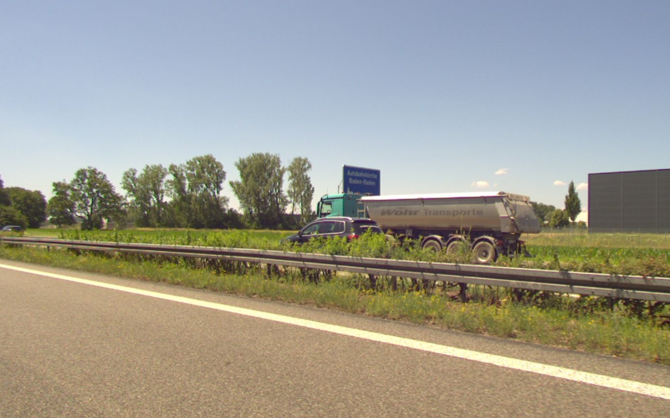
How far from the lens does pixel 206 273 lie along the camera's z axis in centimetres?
1301

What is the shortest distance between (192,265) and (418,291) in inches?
298

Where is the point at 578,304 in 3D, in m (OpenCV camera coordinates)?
(3.58, 1.36, 7.40)

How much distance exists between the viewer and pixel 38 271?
17.1 meters

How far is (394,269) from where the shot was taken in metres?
9.57

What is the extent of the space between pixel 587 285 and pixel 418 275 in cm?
299

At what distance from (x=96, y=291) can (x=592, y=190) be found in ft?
255

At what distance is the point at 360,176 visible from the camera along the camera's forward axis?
39691 millimetres

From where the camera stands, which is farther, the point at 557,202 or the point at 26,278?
the point at 557,202

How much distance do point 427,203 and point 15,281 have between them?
15.4 metres

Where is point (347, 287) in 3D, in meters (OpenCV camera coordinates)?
(0.29, 1.61, 11.07)

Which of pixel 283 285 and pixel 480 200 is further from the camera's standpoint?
pixel 480 200

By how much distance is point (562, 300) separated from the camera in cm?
761

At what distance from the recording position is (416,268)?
911 cm

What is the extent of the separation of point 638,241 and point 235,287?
56048 mm

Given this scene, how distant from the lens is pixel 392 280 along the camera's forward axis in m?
10.1

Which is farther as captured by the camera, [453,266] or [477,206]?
[477,206]

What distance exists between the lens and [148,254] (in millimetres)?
16556

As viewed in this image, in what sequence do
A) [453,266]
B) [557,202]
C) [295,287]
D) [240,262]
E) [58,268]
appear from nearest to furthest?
[453,266], [295,287], [240,262], [58,268], [557,202]

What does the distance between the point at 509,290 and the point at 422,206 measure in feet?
50.1

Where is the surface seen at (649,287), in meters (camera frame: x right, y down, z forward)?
(4.06, 0.98, 6.44)

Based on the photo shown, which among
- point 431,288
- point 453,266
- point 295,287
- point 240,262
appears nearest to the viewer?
point 453,266

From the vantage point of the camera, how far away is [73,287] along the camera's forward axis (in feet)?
41.7
